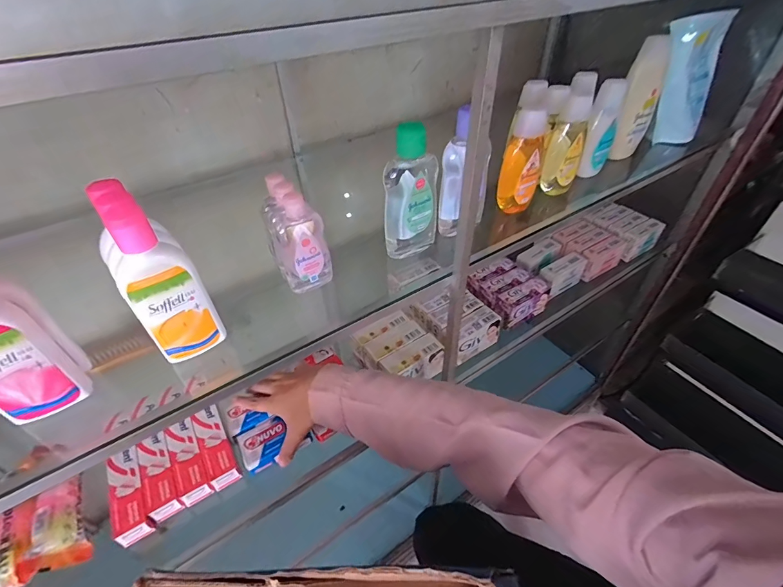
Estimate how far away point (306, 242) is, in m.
0.335
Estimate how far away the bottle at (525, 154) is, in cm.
44.7
